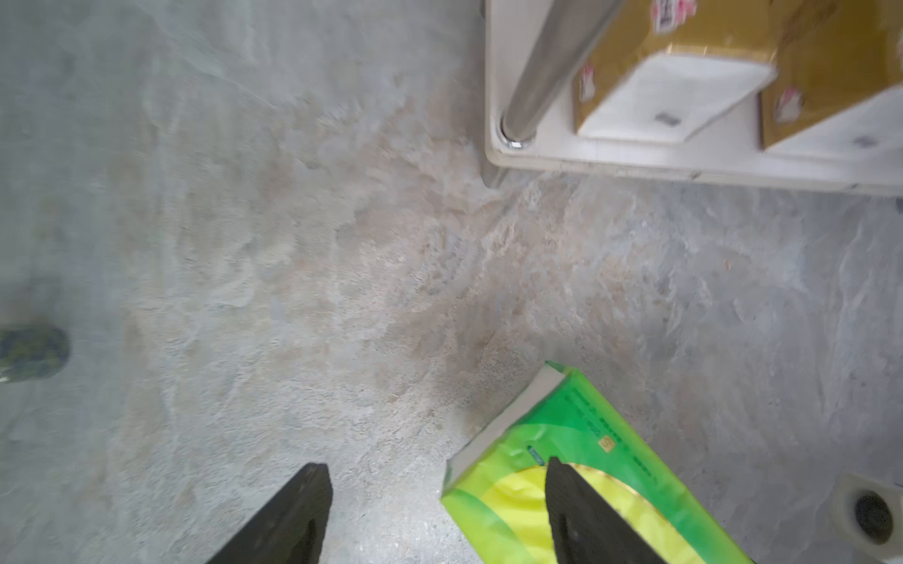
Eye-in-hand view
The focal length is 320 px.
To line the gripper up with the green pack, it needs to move 0.058m right.
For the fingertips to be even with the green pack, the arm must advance 0.048m.
